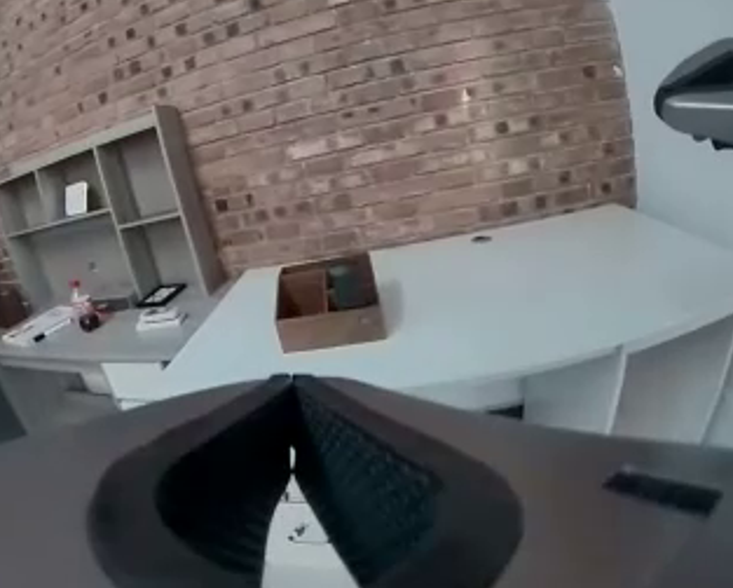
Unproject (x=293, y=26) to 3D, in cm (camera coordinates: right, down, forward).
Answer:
(-17.6, -74.0, 78.9)

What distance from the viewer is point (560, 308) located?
65.1 centimetres

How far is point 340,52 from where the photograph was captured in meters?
0.83

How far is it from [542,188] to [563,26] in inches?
18.82

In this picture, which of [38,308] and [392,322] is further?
[38,308]

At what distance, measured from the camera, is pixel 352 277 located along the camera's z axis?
0.60 meters

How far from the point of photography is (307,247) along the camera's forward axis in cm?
109.5

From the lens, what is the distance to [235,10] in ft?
2.48

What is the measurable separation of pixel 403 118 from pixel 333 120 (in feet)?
0.66

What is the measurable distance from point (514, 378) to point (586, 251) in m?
0.42

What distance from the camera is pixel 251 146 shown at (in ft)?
3.10

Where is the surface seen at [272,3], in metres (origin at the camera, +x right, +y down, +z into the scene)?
(-0.234, -0.811, 0.753)

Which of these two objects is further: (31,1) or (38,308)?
(38,308)

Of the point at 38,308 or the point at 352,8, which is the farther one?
the point at 38,308

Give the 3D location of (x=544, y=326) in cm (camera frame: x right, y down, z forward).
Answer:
(30.5, 6.4, 61.6)

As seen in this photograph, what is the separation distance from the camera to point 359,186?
1008 millimetres

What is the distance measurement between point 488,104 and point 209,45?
0.84 metres

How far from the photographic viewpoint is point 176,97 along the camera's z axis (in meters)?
0.86

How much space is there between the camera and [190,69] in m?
0.83

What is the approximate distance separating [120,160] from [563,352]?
1279mm

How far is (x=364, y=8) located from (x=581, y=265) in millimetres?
854
